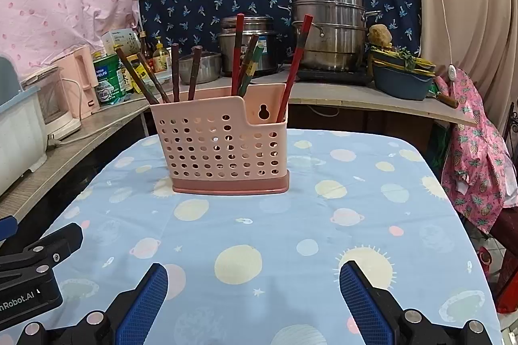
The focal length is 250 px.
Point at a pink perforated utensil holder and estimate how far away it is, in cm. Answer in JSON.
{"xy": [224, 144], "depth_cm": 32.5}
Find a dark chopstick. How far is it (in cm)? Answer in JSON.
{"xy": [195, 61], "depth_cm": 24.0}
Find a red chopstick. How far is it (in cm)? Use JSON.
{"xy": [307, 21], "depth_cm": 20.2}
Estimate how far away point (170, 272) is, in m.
0.265
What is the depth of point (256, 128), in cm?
30.6
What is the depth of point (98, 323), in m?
0.065
